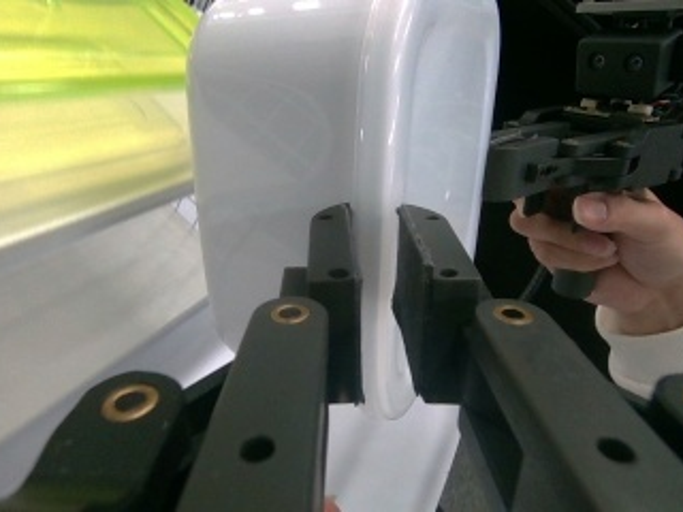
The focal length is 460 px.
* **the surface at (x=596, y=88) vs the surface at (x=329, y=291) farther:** The surface at (x=596, y=88)
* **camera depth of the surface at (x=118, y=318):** 0.373 metres
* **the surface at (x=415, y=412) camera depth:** 0.500 metres
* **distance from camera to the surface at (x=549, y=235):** 0.260 metres
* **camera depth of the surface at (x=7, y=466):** 0.285 metres
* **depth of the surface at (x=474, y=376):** 0.079 metres
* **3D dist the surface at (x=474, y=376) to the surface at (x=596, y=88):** 0.228 metres
